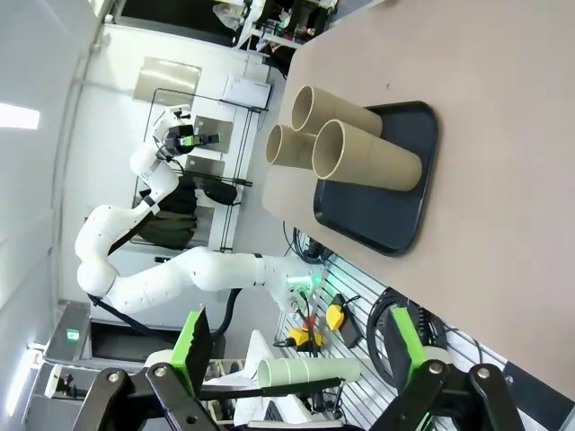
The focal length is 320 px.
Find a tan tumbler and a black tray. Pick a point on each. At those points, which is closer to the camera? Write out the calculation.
Tan tumbler: pixel (350, 154), depth ≈ 41.3 cm
Black tray: pixel (378, 217), depth ≈ 57.3 cm
Compare the depths: 41.3 < 57.3
Answer: tan tumbler
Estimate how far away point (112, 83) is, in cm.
355.3
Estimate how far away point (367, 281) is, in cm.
79.5
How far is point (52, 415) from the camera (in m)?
2.207
